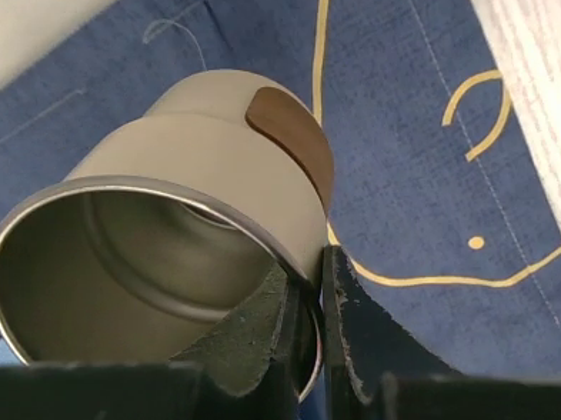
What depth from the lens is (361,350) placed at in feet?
0.266

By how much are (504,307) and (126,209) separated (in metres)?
0.183

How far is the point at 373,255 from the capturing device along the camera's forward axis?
0.845 feet

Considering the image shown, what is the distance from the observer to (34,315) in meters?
0.142

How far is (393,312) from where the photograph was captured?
270 millimetres

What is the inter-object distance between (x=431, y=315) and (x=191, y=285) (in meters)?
0.141

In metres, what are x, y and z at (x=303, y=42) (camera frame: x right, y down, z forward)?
(0.009, -0.067, 0.219)

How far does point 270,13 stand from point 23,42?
107 millimetres

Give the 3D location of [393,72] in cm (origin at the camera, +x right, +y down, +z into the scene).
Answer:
(4.5, -5.5, 21.9)

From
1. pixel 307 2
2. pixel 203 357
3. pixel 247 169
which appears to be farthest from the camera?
pixel 307 2

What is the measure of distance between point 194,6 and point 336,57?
6.0 centimetres

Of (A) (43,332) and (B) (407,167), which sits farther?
(B) (407,167)

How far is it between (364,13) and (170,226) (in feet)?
0.359

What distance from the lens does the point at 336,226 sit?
0.837 feet

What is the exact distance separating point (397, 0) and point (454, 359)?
175 millimetres

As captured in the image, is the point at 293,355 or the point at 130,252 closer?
the point at 293,355

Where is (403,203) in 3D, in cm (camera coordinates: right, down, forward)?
(5.5, -0.3, 24.5)

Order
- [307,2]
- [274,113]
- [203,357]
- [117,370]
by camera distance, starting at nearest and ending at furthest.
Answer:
[117,370] < [203,357] < [274,113] < [307,2]

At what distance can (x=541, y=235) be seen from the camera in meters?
0.241

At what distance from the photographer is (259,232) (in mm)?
113

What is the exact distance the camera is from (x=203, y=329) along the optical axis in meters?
0.169

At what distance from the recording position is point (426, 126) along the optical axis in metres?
0.227

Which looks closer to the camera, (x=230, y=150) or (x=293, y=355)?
(x=293, y=355)
